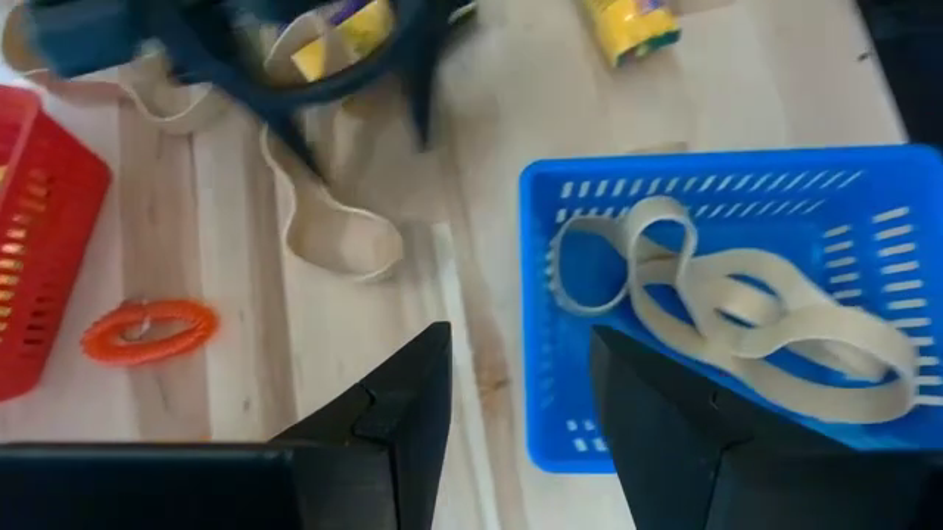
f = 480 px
- Give me the in-plane correction for aiming the gripper at the red basket at 53,184.
- 21.3 cm left and 1.6 cm up
- How far ahead of the fingertips is the red basket at 53,184, measured along the gripper's pointing direction?
- around 13.0 cm
- How far are the fingers' ends from the blue plastic basket at 836,208?
- around 17.9 cm
